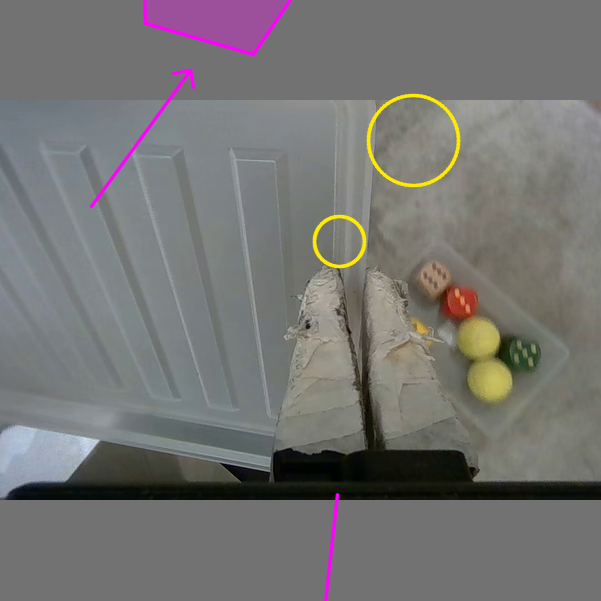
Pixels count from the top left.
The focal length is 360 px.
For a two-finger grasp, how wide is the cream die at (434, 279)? 2.1in
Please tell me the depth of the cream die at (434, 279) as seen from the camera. 22.6in
